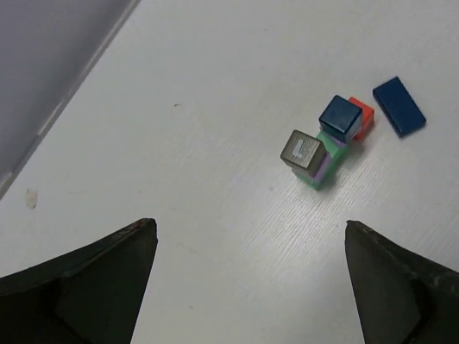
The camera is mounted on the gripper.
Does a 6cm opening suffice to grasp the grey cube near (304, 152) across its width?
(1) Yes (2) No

(1)

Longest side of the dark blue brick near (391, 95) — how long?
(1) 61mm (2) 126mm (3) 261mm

(1)

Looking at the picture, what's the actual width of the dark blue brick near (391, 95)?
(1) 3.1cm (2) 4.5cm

(1)

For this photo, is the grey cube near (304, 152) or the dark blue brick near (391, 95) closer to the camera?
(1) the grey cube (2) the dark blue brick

(1)

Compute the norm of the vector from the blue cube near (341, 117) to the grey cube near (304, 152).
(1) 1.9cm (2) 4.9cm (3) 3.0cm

(2)

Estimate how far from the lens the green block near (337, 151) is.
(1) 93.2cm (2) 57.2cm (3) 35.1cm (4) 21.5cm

(3)

